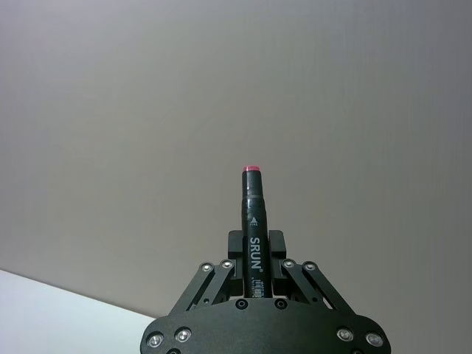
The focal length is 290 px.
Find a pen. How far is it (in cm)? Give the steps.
Position in the image: (252, 214)
Edges: (242, 232), (267, 231)
Apparent span = √((267 - 242)² + (232 - 231)²) = 25 px
Actual span ≈ 1.4 cm
Distance from the camera = focal length × actual span / apparent span = 290 × 1.4 / 25 = 16.2 cm
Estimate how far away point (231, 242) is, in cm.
15.9
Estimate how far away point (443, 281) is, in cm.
27.0
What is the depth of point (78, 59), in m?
0.465
